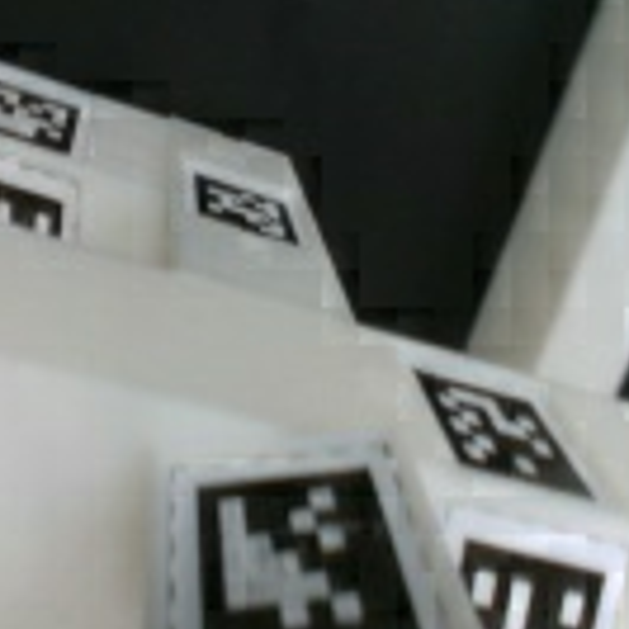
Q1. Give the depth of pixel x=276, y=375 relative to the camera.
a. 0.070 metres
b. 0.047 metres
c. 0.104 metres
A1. c

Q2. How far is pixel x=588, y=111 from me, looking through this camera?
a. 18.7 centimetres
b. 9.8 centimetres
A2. a

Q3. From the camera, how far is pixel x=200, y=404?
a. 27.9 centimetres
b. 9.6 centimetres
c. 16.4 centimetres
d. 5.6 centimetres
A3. b

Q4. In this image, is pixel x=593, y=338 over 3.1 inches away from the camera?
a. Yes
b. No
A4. a

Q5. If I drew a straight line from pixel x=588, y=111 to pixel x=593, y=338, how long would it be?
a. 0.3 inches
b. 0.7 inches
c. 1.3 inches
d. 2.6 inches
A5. c

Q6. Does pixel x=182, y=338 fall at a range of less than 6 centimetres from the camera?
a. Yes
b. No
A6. b

